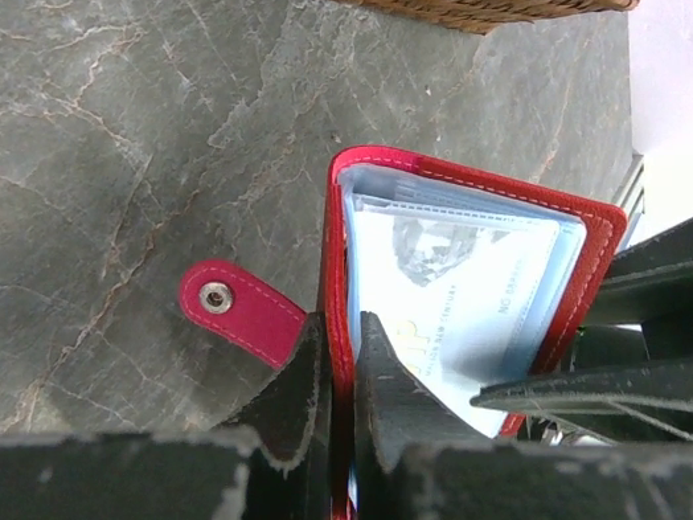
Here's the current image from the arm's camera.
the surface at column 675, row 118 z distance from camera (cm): 60
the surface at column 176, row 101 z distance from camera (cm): 16
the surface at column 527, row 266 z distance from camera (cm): 15
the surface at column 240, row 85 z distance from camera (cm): 18
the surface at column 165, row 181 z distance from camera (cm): 16
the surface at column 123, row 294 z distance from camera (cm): 16
